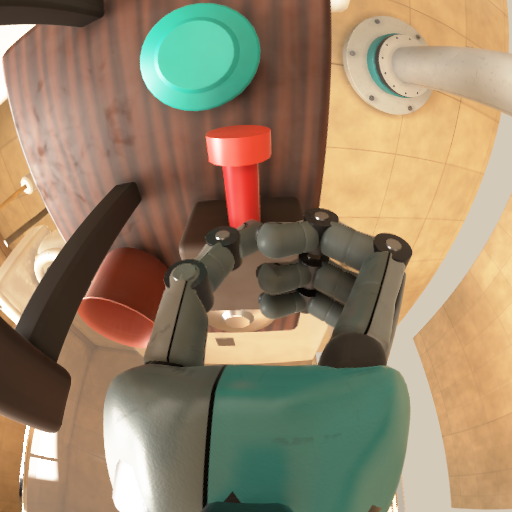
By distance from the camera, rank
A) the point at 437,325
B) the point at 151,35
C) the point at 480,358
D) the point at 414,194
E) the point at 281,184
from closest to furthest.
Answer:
the point at 151,35 < the point at 281,184 < the point at 414,194 < the point at 480,358 < the point at 437,325

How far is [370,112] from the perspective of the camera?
2.661 ft

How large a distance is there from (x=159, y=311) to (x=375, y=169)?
1.23 m

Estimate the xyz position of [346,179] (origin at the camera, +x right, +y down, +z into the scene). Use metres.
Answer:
(0.460, -0.389, 1.058)

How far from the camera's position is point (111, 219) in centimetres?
18.0

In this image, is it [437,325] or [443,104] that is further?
[437,325]

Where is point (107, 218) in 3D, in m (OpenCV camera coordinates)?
(-0.133, -0.034, 0.174)

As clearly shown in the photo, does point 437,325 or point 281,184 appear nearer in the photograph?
point 281,184

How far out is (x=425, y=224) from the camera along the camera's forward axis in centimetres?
124.6

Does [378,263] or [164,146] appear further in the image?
[164,146]

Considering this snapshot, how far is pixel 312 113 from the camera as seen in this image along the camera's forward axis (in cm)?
18.5

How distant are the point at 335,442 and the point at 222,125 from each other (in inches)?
9.11

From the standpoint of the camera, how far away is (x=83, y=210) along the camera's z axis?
245 millimetres

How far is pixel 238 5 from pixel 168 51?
7.8 centimetres

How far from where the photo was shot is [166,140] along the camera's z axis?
199mm

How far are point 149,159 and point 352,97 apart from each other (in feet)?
3.20

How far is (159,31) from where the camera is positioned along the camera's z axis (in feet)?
0.34

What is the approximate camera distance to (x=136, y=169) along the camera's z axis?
217mm

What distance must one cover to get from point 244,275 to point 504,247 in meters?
2.36

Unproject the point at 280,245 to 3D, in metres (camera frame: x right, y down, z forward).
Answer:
(0.008, -0.004, 0.077)

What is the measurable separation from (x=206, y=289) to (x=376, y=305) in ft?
0.20

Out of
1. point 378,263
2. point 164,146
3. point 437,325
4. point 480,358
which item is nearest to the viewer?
point 378,263

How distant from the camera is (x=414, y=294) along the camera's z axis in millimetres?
1801
